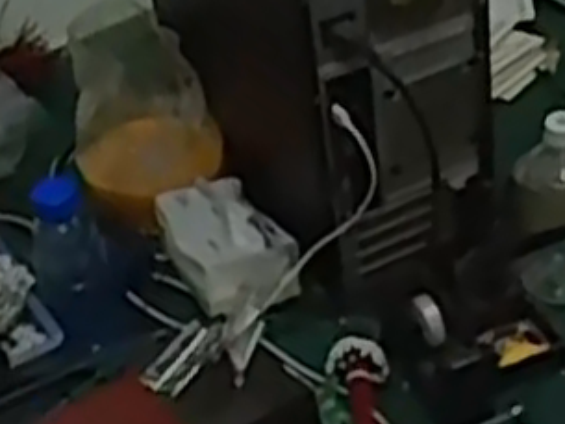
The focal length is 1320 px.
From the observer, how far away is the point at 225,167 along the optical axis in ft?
4.37

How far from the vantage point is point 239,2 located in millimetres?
1141

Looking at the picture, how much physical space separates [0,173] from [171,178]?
0.796 ft

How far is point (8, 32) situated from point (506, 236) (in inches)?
26.97

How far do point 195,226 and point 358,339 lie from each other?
196 mm

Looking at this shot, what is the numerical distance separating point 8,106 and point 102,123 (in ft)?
0.80

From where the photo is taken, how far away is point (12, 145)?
1.43 m

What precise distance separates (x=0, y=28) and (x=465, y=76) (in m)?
0.69

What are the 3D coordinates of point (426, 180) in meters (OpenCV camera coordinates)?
(0.124, -0.027, 1.127)

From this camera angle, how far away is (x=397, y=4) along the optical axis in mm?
1069

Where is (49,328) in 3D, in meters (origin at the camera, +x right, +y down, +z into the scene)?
(-0.212, 0.106, 1.203)

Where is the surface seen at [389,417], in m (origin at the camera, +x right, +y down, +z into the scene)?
(0.091, 0.174, 1.118)

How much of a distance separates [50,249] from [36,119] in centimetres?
31.4

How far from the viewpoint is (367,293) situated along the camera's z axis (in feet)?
4.07

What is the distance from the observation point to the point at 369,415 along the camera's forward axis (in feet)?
3.65

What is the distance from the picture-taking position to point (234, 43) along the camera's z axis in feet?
3.90

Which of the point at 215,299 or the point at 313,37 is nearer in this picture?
the point at 313,37

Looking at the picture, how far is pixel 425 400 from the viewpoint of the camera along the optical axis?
1124mm

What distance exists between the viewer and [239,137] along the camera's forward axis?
1292 mm
